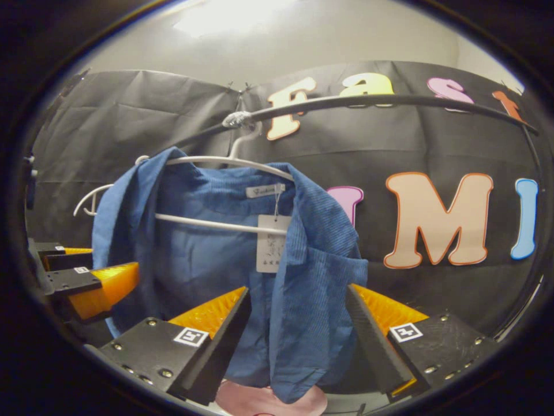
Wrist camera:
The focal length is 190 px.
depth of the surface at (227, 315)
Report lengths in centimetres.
9.2 centimetres
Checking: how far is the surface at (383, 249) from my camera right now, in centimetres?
44.9 centimetres
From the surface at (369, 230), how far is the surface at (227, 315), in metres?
0.490 metres
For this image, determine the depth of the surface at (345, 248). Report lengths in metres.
0.221 metres
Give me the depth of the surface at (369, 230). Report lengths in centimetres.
48.3 centimetres
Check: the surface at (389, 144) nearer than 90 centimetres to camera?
Yes
